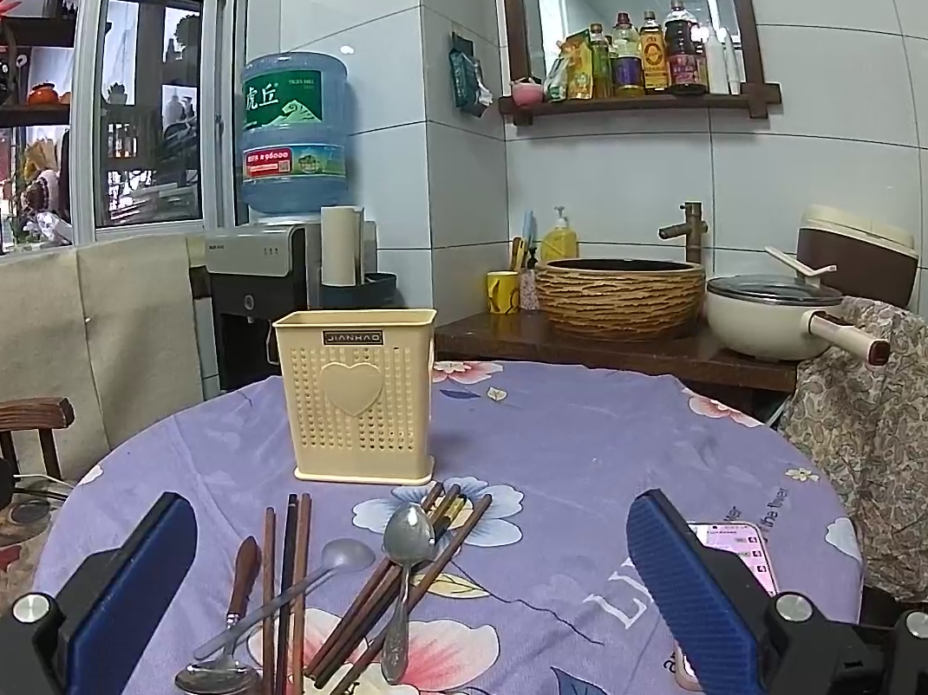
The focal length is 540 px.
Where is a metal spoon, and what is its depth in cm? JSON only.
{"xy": [223, 677], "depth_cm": 23.4}
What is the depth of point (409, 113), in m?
1.162
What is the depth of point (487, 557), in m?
0.365
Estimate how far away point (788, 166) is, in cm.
101.1
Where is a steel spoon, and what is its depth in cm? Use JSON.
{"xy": [343, 556], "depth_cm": 36.5}
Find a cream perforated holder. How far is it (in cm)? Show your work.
Position in the image: (357, 372)
Edges: (285, 396), (428, 396)
Span in pixels = 428 - 285 = 143 px
Actual span ≈ 13.2 cm
Distance from the camera = focal length · actual span / span in pixels = 540 · 13.2 / 143 = 49.8 cm
